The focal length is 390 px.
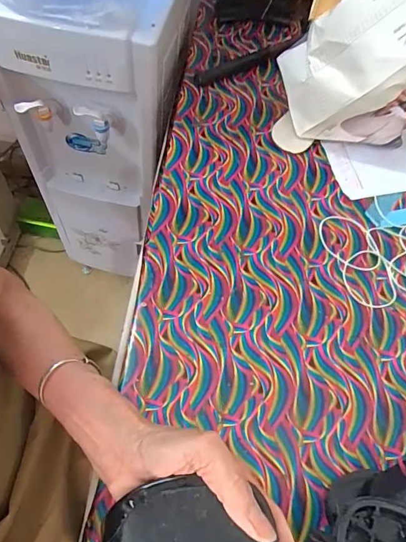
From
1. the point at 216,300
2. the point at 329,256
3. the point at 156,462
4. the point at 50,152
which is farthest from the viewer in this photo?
the point at 50,152

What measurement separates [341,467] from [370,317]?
170mm

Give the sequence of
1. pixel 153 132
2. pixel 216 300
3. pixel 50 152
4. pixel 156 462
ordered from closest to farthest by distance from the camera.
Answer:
pixel 156 462 < pixel 216 300 < pixel 153 132 < pixel 50 152

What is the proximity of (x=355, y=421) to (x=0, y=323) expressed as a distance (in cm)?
37.1

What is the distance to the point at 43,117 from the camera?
650 mm

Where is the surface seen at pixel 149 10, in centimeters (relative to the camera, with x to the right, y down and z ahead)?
(-8.2, -37.7, 57.2)

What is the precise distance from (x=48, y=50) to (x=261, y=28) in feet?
1.239

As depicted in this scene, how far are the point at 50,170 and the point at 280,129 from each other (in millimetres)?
511

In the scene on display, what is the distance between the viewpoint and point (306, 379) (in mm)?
434

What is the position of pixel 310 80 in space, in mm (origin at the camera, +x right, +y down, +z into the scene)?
(132, -242, 526)

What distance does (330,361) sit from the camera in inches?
17.65

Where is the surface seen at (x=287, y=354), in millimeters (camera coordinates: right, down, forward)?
(90, 93, 444)

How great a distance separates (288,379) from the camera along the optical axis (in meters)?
0.431

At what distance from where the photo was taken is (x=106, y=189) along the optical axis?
0.855 meters

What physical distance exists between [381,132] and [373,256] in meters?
0.179

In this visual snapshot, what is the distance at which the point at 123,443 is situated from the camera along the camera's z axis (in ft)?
0.881

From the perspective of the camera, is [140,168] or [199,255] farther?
[140,168]

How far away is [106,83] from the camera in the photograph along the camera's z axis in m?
0.576

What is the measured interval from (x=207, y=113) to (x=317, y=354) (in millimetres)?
381

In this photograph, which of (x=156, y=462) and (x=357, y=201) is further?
(x=357, y=201)

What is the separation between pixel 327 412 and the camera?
1.382 feet

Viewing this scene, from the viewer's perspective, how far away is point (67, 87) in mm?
599
